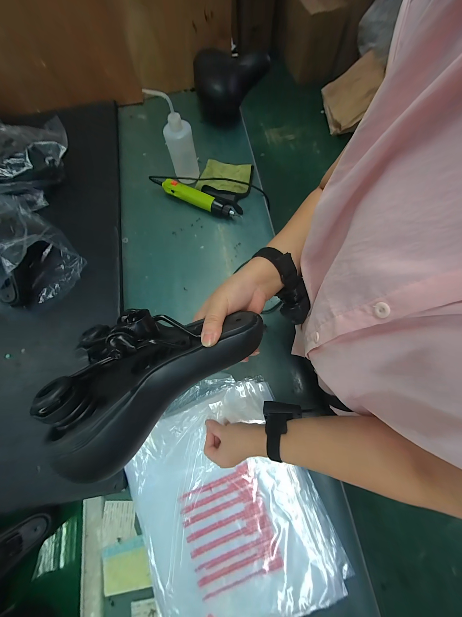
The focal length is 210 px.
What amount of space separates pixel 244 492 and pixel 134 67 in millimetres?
1261

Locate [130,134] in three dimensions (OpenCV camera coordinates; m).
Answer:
(-0.353, -0.611, 0.727)

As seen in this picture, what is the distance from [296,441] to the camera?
32.0 centimetres

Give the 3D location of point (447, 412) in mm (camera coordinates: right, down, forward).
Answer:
(150, 72, 143)

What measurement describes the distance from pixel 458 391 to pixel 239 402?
38.9cm

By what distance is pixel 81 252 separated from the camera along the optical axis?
56.9cm

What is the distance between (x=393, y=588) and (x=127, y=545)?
1.138m

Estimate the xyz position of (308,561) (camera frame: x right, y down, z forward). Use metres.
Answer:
(0.144, 0.470, 0.385)

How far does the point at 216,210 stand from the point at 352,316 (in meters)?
0.537

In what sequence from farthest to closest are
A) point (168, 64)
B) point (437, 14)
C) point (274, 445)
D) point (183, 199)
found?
point (168, 64) > point (183, 199) > point (274, 445) > point (437, 14)

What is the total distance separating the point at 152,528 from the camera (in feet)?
1.331

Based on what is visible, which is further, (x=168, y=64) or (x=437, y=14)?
(x=168, y=64)

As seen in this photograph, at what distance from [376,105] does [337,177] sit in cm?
5.5

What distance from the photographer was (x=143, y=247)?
589mm

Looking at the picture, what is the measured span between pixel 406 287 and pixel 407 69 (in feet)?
0.463

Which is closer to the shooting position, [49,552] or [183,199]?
[49,552]

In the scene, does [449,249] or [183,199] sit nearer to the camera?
[449,249]

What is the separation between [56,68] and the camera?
2.149ft

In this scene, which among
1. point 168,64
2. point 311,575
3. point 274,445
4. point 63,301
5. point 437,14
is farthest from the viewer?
point 168,64

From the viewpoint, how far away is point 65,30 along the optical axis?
0.589 meters

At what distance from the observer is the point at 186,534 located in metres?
0.404

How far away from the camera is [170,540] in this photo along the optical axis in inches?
15.76

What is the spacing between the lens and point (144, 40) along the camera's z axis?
629 millimetres
